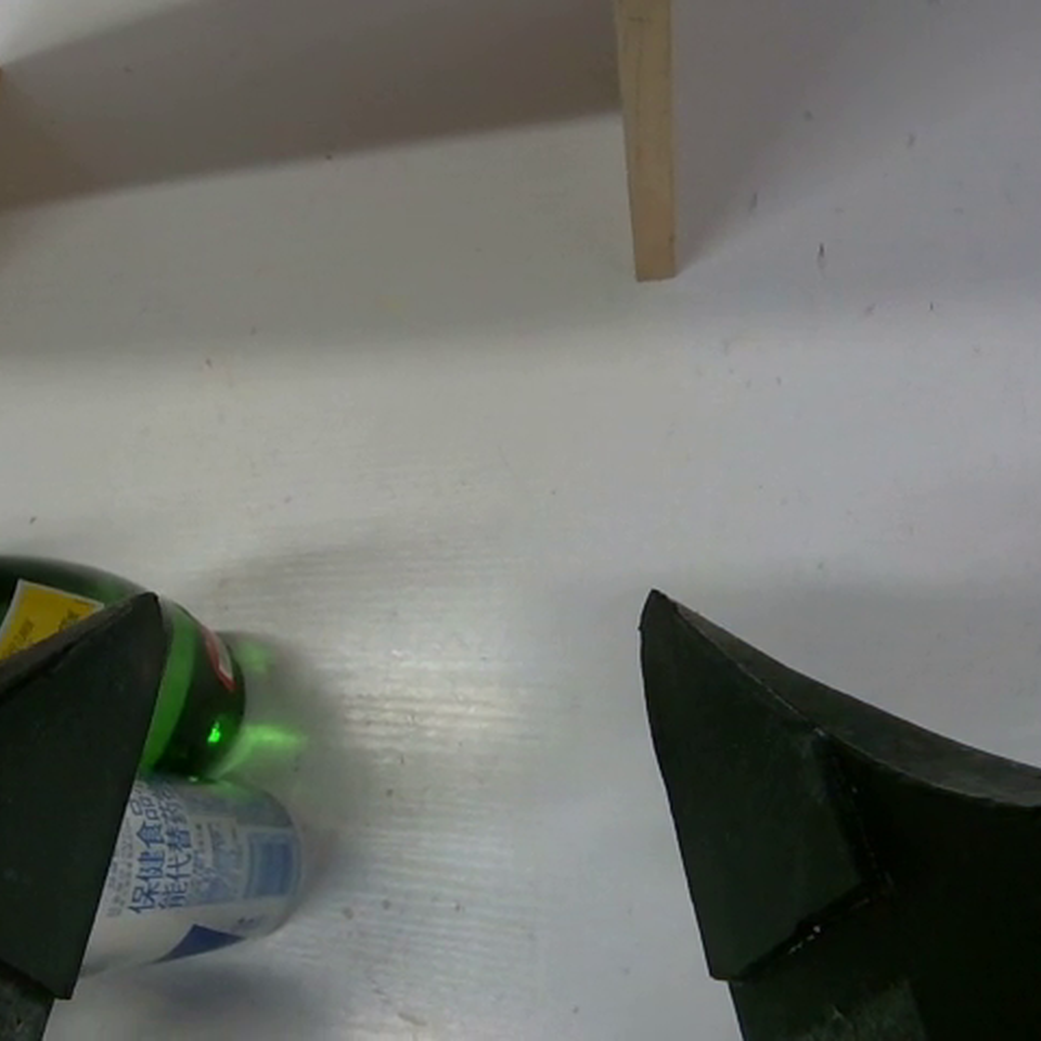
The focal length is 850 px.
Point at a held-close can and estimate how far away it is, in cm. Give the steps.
Location: (204, 877)
Edge pixels: (183, 956), (228, 784)
Size in the image = sqrt((228 - 183)^2 + (956 - 784)^2) = 178 px
Actual size ≈ 5.0 cm
Distance = focal length * actual size / size in the image = 850 * 5.0 / 178 = 23.9 cm
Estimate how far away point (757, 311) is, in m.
0.318
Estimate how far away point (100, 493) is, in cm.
37.1
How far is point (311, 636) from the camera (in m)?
0.321
